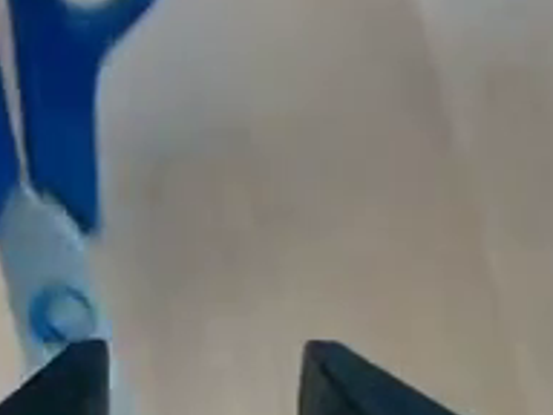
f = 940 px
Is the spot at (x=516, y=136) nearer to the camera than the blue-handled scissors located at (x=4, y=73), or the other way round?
The blue-handled scissors located at (x=4, y=73).
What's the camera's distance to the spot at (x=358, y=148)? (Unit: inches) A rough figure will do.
9 in.
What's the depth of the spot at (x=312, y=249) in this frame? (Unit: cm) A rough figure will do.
22 cm.
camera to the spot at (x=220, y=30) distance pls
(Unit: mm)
246 mm.
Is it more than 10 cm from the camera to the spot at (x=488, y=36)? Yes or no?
Yes.
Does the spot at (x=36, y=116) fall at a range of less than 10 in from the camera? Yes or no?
Yes.
